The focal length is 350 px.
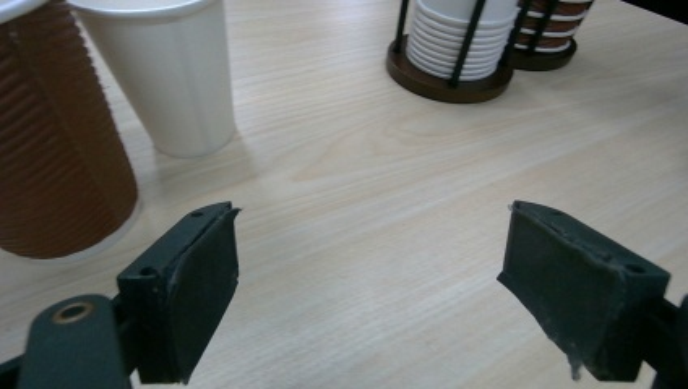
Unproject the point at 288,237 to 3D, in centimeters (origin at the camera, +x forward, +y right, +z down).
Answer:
(18.0, -2.9, 2.2)

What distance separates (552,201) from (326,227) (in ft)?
0.442

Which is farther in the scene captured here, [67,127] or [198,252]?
[67,127]

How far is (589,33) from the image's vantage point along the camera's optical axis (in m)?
0.382

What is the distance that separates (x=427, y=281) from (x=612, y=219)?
122 mm

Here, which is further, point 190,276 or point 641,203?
point 641,203

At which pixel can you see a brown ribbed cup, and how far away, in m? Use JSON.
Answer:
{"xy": [57, 154], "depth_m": 0.135}

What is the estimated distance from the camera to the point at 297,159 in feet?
0.724

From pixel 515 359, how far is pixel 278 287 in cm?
10.5

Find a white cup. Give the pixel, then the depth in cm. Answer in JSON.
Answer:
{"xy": [166, 73], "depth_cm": 16.9}

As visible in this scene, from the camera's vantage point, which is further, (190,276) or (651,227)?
(651,227)

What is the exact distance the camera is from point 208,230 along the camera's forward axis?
0.081 meters

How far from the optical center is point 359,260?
0.173 m

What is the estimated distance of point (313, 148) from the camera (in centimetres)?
22.9

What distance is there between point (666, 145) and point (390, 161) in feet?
0.669

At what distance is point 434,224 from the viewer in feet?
0.627

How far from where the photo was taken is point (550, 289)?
0.079 m

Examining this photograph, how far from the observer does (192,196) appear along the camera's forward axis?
0.640 ft

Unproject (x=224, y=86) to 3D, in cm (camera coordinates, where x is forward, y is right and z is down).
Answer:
(20.0, -6.8, -6.2)
